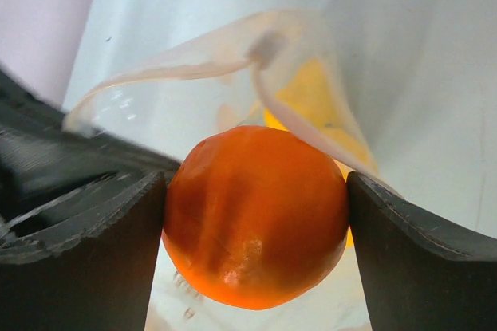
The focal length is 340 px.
[INFO] grip width for the orange fruit at (257, 213): 69 millimetres
